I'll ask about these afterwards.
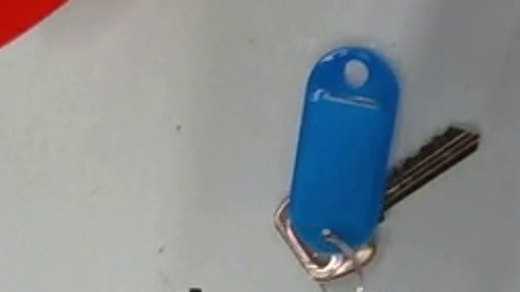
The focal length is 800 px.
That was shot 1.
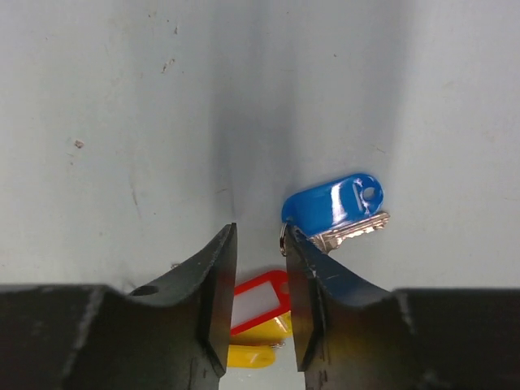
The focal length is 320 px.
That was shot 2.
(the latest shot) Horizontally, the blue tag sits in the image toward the right.
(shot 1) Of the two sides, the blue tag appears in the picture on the right.
